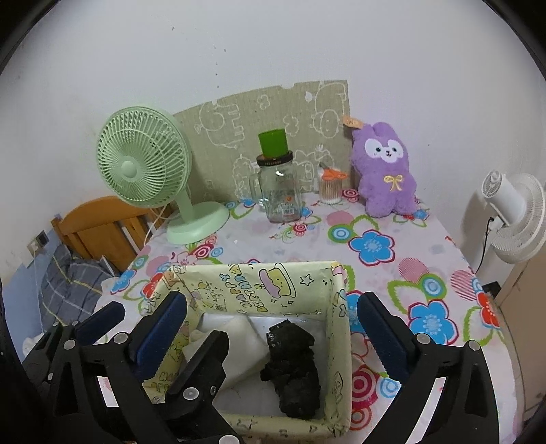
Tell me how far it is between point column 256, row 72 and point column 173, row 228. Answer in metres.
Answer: 0.430
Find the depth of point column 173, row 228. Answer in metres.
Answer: 0.487
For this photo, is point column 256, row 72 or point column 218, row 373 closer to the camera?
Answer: point column 218, row 373
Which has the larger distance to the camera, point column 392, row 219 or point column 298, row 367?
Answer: point column 392, row 219
